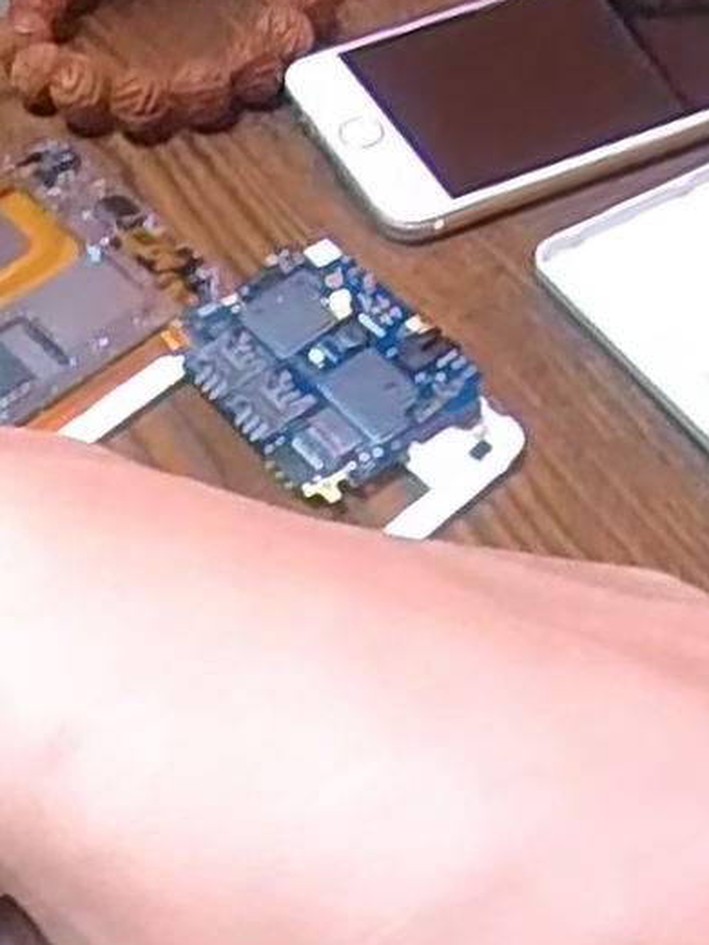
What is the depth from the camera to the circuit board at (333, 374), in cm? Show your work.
Opposite edges: (242, 281), (405, 464)
Actual size parallel to the image plane ≈ 5.0 cm
Size in pixels = √((405 − 242)² + (464 − 281)²) = 245 px
Focal length ≈ 1380 px
Depth = focal length × actual size / size in pixels = 1380 × 5.0 / 245 = 28.2 cm
